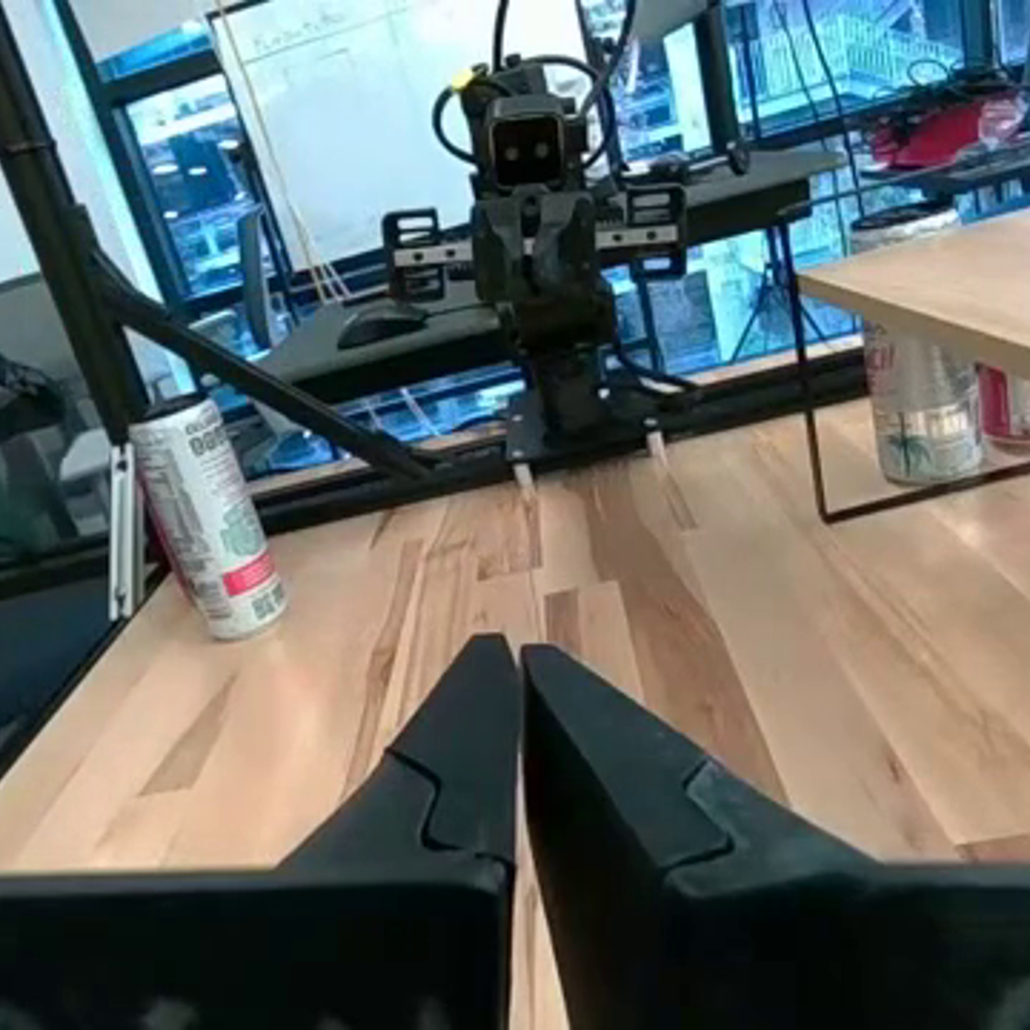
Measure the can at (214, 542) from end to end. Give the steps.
Physical span ≈ 15.8 cm
Edges: (164, 401), (247, 633)
Span in the image = √((247 - 164)² + (633 - 401)²) = 246 px
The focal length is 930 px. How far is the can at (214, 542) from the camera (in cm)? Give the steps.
Distance = focal length × physical span / span in the image = 930 × 15.8 / 246 = 59.7 cm
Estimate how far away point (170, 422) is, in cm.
56.1
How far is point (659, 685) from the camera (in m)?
0.44
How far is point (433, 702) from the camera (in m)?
0.09
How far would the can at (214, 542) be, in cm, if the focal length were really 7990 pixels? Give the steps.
Distance = focal length × physical span / span in the image = 7990 × 15.8 / 246 = 513.2 cm
